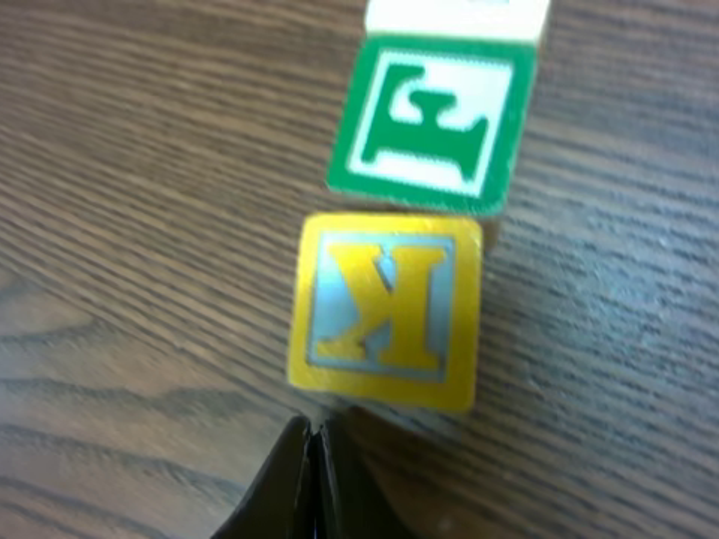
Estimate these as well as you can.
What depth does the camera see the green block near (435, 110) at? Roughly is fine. About 3 in.
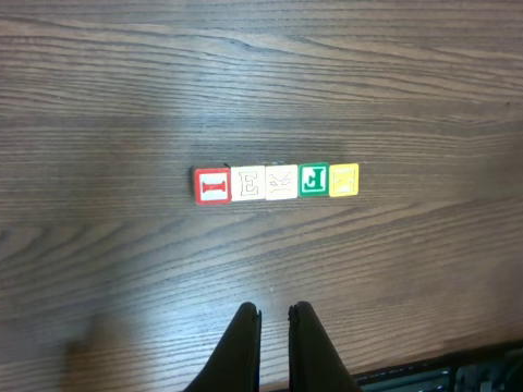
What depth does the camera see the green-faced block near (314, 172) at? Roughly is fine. About 13 in.
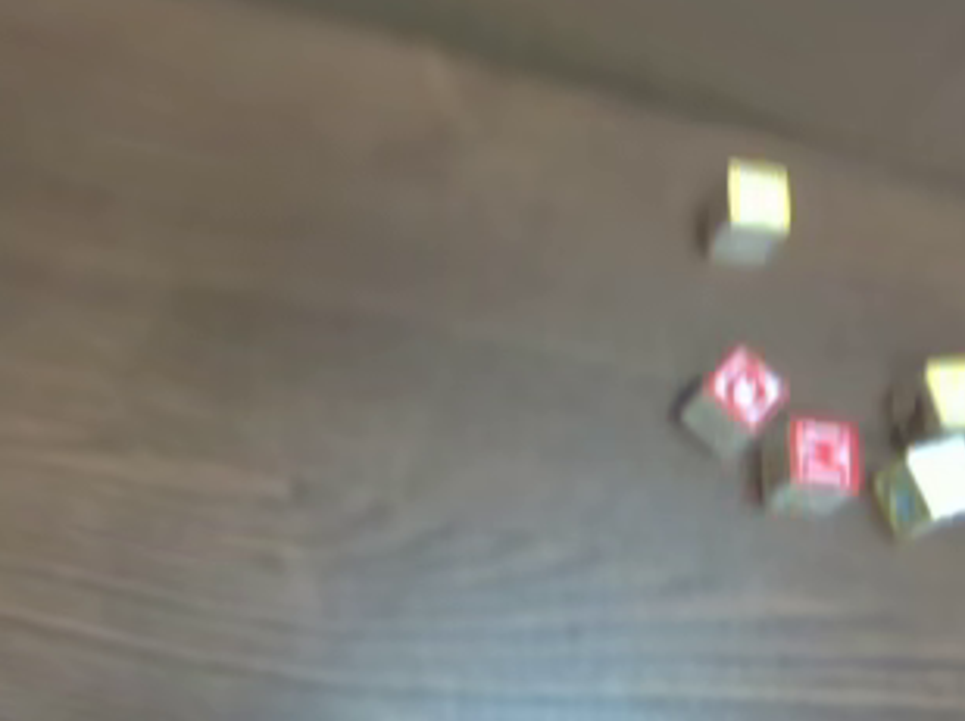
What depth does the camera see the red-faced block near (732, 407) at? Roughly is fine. About 17 in.
